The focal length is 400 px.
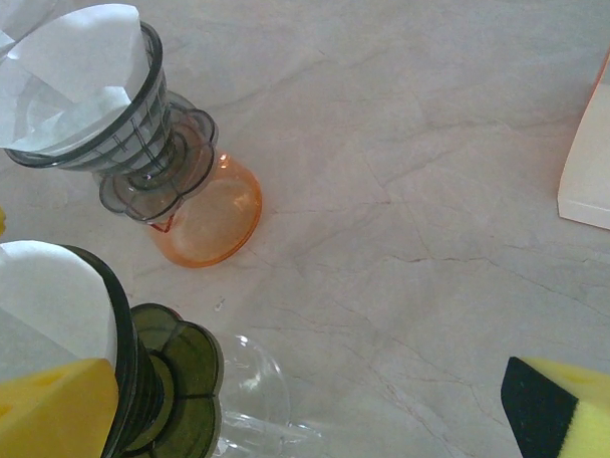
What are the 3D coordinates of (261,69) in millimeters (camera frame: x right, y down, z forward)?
(-48, -176, 434)

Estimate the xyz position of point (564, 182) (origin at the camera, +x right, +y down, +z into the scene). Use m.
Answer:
(0.182, -0.033, 0.275)

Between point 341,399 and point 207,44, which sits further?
point 207,44

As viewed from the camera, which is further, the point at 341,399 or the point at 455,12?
the point at 455,12

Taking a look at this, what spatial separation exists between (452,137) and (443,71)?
76 millimetres

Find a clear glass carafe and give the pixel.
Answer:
[253,389]

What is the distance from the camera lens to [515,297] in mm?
260

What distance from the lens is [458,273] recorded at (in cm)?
27.7

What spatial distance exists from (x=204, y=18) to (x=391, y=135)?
0.329 m

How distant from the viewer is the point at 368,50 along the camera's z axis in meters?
0.400

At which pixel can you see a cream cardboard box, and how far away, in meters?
(599, 158), 0.276 meters

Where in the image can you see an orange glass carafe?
(208, 219)

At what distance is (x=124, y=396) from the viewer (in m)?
0.120

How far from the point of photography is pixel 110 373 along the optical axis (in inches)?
3.60

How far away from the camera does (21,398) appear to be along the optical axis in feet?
0.231

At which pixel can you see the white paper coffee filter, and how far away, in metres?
(42,293), 0.134 metres

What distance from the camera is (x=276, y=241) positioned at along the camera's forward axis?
33.1cm

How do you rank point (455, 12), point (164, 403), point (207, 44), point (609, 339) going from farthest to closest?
point (207, 44)
point (455, 12)
point (609, 339)
point (164, 403)

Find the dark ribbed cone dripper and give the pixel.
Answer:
(138, 380)

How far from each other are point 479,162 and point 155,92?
9.49 inches

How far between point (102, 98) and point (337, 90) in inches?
9.58

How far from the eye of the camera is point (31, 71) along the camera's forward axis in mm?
220
